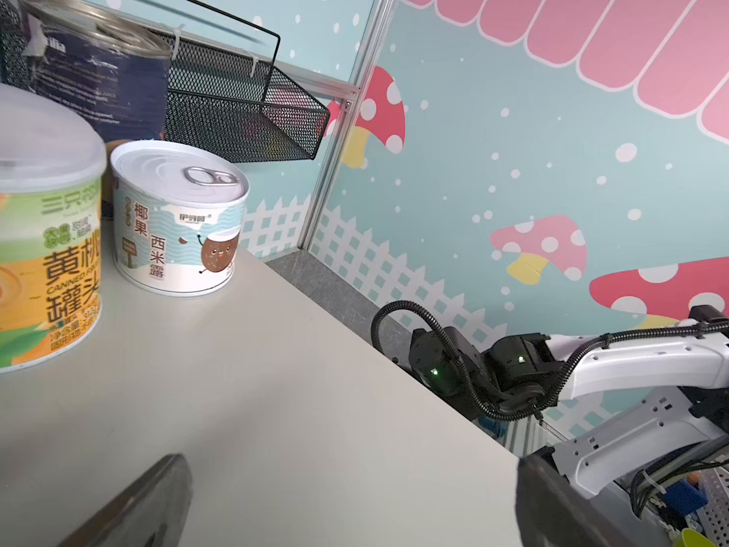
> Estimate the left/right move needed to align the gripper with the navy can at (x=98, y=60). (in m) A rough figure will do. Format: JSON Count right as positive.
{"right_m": -0.14}
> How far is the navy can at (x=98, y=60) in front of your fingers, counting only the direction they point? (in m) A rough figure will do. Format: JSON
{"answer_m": 0.15}
